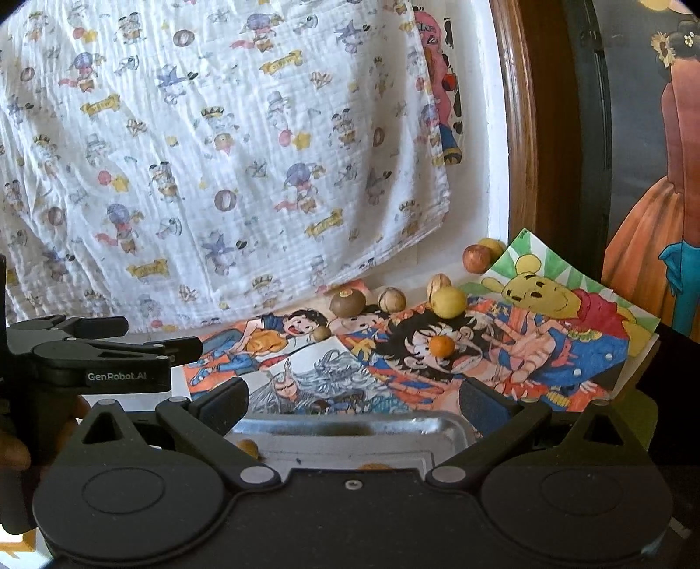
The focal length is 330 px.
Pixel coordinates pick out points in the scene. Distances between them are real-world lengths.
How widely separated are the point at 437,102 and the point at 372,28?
0.211 m

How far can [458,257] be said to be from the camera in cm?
74.5

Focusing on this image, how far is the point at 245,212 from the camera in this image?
0.487 meters

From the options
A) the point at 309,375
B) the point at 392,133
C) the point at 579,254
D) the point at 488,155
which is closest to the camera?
the point at 309,375

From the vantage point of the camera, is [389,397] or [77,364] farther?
[389,397]

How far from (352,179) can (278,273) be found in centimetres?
20.5

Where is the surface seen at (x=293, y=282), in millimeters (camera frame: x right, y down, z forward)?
(-105, -33, 571)

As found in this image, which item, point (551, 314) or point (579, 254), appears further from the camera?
point (579, 254)

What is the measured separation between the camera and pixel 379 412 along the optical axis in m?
0.378

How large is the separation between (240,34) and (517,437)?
59.7 centimetres

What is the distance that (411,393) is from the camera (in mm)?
403

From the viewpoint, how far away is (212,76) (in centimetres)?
38.5

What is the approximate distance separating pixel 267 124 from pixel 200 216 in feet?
0.585

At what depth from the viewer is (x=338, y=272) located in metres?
0.613

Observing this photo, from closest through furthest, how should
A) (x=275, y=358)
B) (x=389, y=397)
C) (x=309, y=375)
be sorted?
(x=389, y=397) → (x=309, y=375) → (x=275, y=358)

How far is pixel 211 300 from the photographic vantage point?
1.698 feet

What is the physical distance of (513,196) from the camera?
0.653m

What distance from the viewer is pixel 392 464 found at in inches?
11.96

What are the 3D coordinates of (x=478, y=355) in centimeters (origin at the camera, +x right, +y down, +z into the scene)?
(18.4, 7.8, 45.2)

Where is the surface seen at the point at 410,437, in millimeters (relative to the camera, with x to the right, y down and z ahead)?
(62, 146, 329)

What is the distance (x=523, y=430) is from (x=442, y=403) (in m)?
0.330

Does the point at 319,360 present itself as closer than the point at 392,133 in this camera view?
Yes

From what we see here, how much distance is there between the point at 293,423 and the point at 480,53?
0.825 metres
